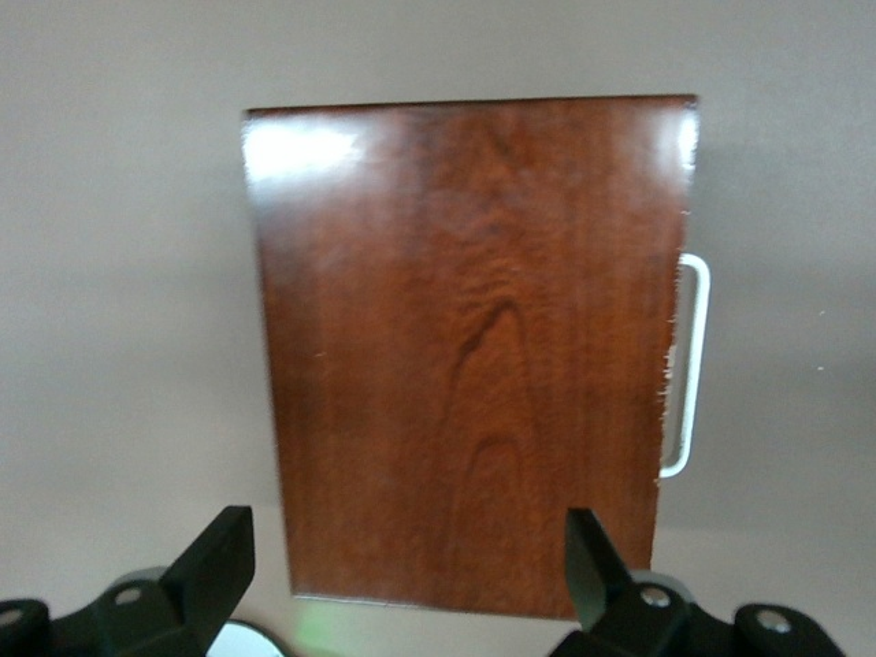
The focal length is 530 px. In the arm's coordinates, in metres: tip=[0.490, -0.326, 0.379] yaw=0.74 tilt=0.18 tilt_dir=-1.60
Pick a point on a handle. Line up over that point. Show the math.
Handle: pixel (690, 366)
Where the gripper would land: (461, 371)
Gap right in the image ≈ 0.210 m
Gap up in the image ≈ -0.055 m
Image right, in the arm's axes = (cos(yaw), sin(yaw)) = (cos(0.74), sin(0.74)) = (0.738, 0.674)
Image up, in the arm's axes = (-sin(yaw), cos(yaw)) = (-0.674, 0.738)
Move = gap right * image right + gap up * image up = 0.210 * (0.738, 0.674) + (-0.055) * (-0.674, 0.738) = (0.192, 0.101) m
Target = tip + move = (0.490, -0.326) + (0.192, 0.101) = (0.682, -0.225) m
Length of the move = sqrt(0.192^2 + 0.101^2) = 0.217 m
Lined up to begin with (within 0.02 m)? 0.217 >= 0.02, so no
